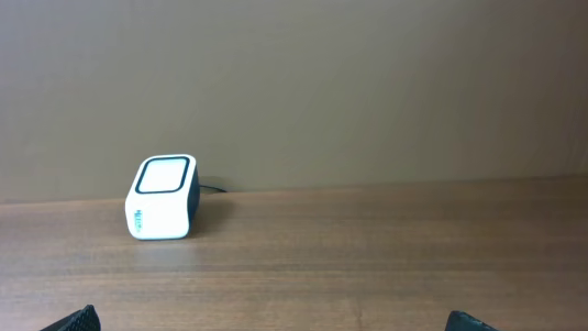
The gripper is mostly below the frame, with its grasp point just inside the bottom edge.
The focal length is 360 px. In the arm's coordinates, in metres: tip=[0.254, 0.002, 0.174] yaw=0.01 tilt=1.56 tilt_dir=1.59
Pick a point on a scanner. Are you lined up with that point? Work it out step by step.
Scanner: pixel (162, 198)
Spot straight below the gripper: below the image
Error right in the image ~ -0.165 m
Error up in the image ~ 0.375 m
Image right, in the arm's axes = (cos(yaw), sin(yaw)) = (cos(0.01), sin(0.01)) = (1.000, 0.010)
Image up, in the arm's axes = (-sin(yaw), cos(yaw)) = (-0.010, 1.000)
Move = error right * image right + error up * image up = -0.165 * (1.000, 0.010) + 0.375 * (-0.010, 1.000) = (-0.169, 0.373) m
Goal = tip + move = (0.254, 0.002) + (-0.169, 0.373) = (0.085, 0.375) m
Distance to move = sqrt((-0.169)**2 + 0.373**2) = 0.409 m
Lined up (within 0.02 m)? 0.409 >= 0.02, so no
